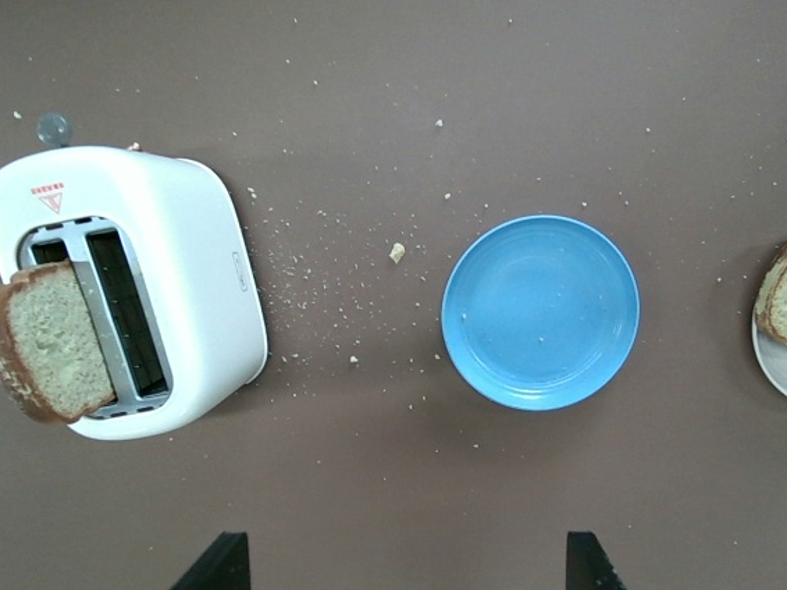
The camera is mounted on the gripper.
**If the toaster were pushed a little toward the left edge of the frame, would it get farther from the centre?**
Yes

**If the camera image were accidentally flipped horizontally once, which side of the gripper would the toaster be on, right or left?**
Right

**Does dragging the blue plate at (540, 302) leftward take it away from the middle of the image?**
No

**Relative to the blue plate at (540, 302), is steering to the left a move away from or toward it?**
Away from

